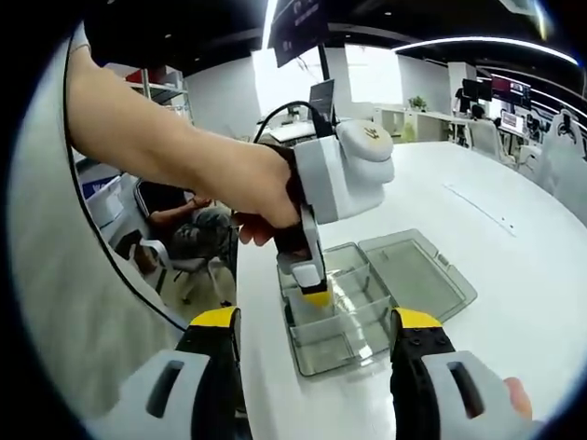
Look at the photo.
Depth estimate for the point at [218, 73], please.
Roughly 294.1 cm
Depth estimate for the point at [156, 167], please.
Roughly 12.4 cm
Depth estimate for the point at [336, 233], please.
Roughly 37.1 cm
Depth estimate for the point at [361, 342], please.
Roughly 19.0 cm
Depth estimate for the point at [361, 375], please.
Roughly 15.5 cm
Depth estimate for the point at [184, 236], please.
Roughly 91.7 cm
